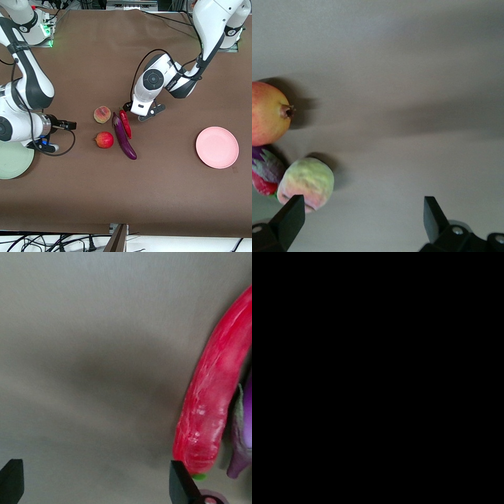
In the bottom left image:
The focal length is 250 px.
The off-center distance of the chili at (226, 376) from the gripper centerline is 3.3 in right.
